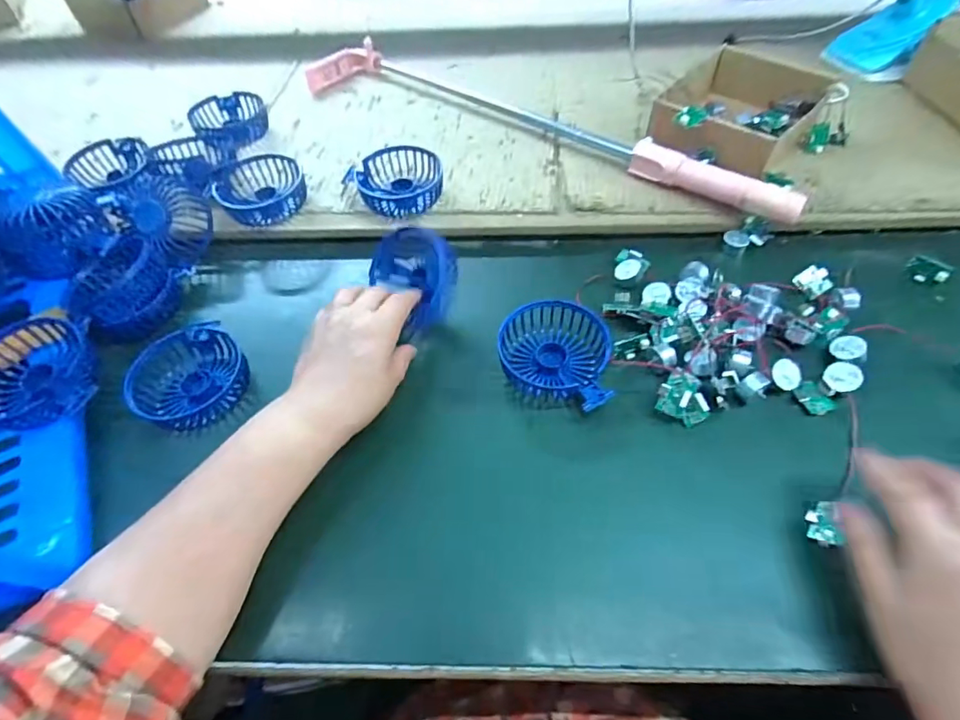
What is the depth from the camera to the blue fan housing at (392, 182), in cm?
52.7
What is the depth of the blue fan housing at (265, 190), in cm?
53.1
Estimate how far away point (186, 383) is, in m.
0.406
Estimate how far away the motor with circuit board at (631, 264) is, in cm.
47.7
